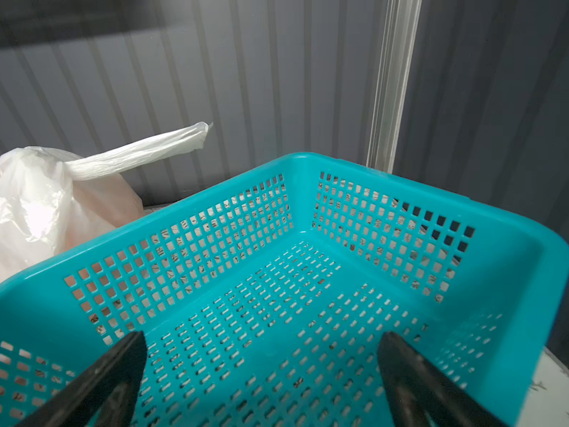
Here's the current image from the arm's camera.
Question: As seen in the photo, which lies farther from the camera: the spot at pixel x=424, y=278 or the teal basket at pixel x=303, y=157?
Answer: the teal basket at pixel x=303, y=157

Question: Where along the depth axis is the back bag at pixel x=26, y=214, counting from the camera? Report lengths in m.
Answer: 0.191 m

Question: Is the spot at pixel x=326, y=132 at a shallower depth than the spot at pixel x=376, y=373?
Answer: no

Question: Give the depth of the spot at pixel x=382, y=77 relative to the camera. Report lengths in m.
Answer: 0.435 m

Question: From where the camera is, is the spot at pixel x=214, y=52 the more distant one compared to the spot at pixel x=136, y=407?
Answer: yes

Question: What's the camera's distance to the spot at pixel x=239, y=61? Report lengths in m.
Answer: 0.386 m

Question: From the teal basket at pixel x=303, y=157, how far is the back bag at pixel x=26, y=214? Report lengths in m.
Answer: 0.283 m

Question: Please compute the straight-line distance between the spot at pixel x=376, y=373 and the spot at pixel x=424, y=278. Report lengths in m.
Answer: 0.097 m

